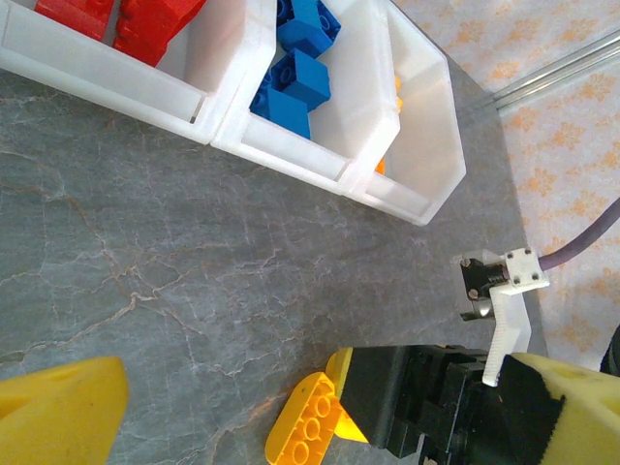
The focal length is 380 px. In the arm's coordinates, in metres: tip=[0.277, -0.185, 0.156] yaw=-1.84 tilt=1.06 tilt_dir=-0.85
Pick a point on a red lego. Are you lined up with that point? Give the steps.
Red lego: pixel (87, 16)
Spot straight below the gripper: (112, 377)
Gap right in the image ≈ -0.052 m
Gap up in the image ≈ 0.188 m
Image right, in the arm's axes = (cos(yaw), sin(yaw)) = (cos(-1.84), sin(-1.84)) = (-0.266, -0.964)
Image up, in the arm's axes = (-sin(yaw), cos(yaw)) = (0.964, -0.266)
Move = gap right × image right + gap up × image up = -0.052 × (-0.266, -0.964) + 0.188 × (0.964, -0.266) = (0.195, 0.000) m
New position = tip + move = (0.277, -0.185) + (0.195, 0.000) = (0.472, -0.185) m
Distance to move = √(0.195² + 0.000²) = 0.195 m
Lined up (within 0.02 m)? 0.195 ≥ 0.02, so no
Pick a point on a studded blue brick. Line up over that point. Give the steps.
Studded blue brick: pixel (297, 75)
Spot straight below the gripper: (112, 377)
Gap right in the image ≈ 0.088 m
Gap up in the image ≈ 0.222 m
Image right, in the arm's axes = (cos(yaw), sin(yaw)) = (cos(-1.84), sin(-1.84)) = (-0.266, -0.964)
Image up, in the arm's axes = (-sin(yaw), cos(yaw)) = (0.964, -0.266)
Move = gap right × image right + gap up × image up = 0.088 × (-0.266, -0.964) + 0.222 × (0.964, -0.266) = (0.191, -0.144) m
New position = tip + move = (0.277, -0.185) + (0.191, -0.144) = (0.468, -0.329) m
Distance to move = √(0.191² + (-0.144)²) = 0.239 m
Lined up before moving (within 0.02 m)? 0.239 ≥ 0.02, so no
